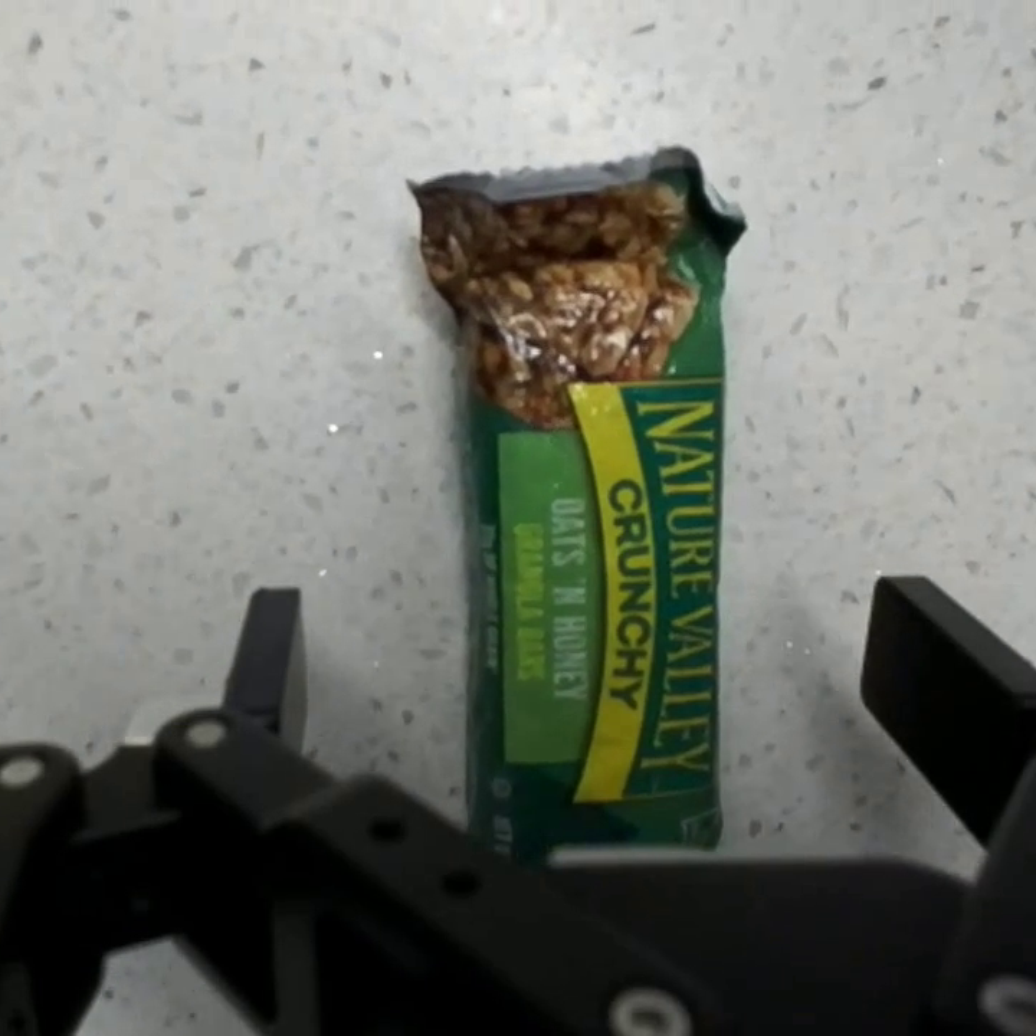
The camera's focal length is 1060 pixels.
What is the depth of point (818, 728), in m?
0.191
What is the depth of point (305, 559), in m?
0.184
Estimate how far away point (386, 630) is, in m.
0.186
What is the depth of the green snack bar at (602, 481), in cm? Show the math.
True size: about 10.6 cm
Endpoints: (574, 169), (635, 841)
Size in the image = sqrt((635 - 574)^2 + (841 - 169)^2) = 675 px
Distance = focal length * true size / size in the image = 1060 * 10.6 / 675 = 16.6 cm
